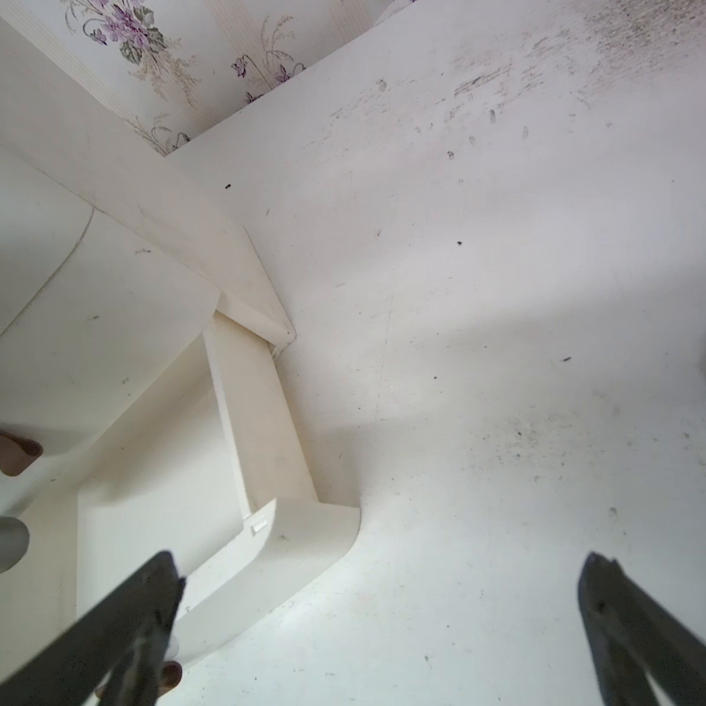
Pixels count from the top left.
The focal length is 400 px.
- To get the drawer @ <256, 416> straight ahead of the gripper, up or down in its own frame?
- down
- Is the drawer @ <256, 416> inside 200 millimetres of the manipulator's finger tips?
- yes
